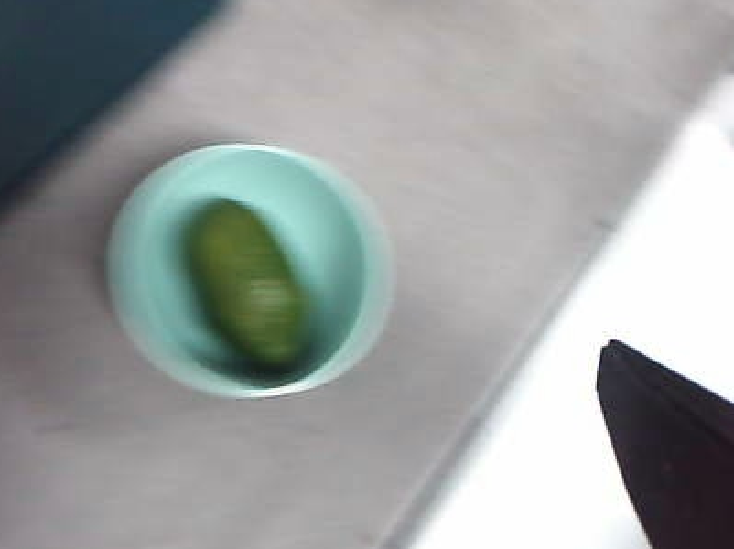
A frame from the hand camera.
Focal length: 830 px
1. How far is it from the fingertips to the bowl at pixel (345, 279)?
About 28.8 cm.
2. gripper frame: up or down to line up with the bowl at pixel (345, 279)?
Down.
